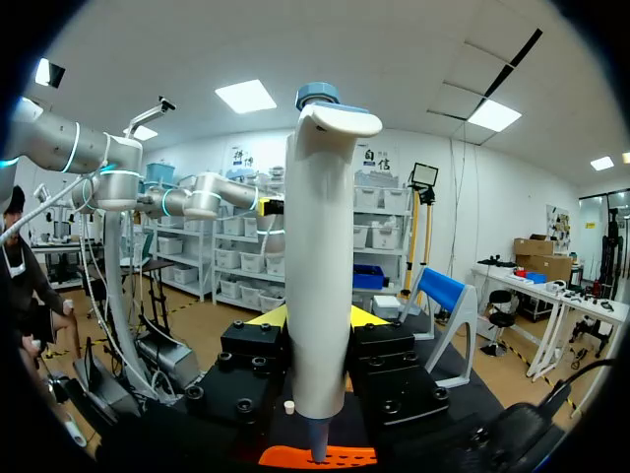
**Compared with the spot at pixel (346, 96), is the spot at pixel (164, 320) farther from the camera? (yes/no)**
No.

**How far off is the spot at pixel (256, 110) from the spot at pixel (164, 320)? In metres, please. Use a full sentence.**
The spot at pixel (256, 110) lies at a distance from the spot at pixel (164, 320) of about 2.67m.

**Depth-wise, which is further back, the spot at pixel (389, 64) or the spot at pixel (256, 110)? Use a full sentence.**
Of the spot at pixel (389, 64) and the spot at pixel (256, 110), the more remote from the camera is the spot at pixel (256, 110).

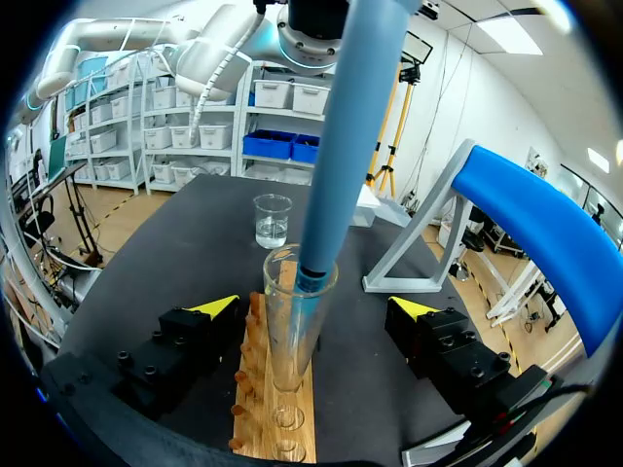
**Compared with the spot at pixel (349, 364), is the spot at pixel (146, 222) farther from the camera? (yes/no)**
Yes.

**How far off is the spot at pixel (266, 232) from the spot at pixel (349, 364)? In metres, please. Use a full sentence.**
The spot at pixel (266, 232) lies at a distance from the spot at pixel (349, 364) of about 0.25m.

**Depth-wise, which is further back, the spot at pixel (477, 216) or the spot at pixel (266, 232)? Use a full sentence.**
Of the spot at pixel (477, 216) and the spot at pixel (266, 232), the more remote from the camera is the spot at pixel (477, 216).

